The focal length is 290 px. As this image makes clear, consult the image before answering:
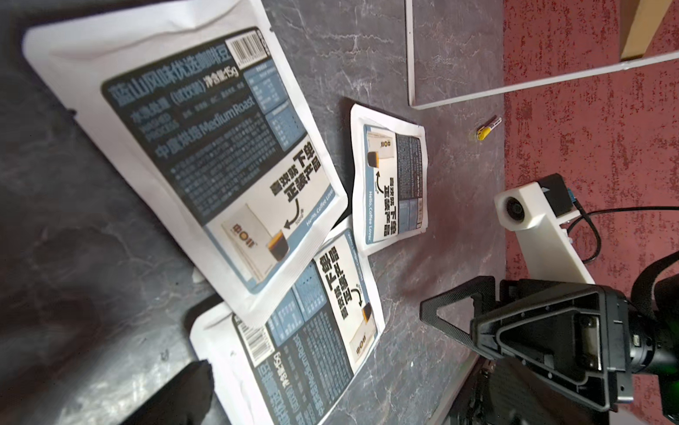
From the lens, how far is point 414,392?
0.960ft

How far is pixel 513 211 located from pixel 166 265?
9.64 inches

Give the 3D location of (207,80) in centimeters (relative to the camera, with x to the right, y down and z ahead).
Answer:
(-5.4, -5.1, 12.2)

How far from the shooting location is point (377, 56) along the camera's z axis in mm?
234

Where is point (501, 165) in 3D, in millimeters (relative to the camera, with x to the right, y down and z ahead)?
(332, -90, 585)

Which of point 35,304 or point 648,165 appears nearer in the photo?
point 35,304

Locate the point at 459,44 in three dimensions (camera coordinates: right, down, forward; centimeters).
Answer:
(16.2, -21.2, 38.5)

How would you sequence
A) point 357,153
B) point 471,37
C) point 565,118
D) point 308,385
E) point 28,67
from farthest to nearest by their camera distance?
point 565,118 > point 471,37 > point 357,153 > point 308,385 > point 28,67

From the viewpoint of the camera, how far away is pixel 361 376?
22.4 cm

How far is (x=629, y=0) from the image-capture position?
14.5 cm

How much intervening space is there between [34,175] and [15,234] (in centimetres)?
1.7

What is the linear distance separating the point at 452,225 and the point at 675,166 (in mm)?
469

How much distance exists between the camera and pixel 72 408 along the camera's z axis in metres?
0.101

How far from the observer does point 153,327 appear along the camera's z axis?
0.118 metres

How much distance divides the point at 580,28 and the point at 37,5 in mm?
786

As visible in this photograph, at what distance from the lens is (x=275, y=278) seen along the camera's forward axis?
0.148 meters

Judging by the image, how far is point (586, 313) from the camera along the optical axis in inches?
6.78

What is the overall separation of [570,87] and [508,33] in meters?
0.175

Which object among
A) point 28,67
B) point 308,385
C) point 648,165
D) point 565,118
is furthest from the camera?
point 565,118

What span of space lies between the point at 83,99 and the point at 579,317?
0.258m

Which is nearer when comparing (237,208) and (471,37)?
(237,208)

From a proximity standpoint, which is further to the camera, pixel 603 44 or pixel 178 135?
pixel 603 44

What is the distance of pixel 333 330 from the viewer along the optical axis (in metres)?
0.178
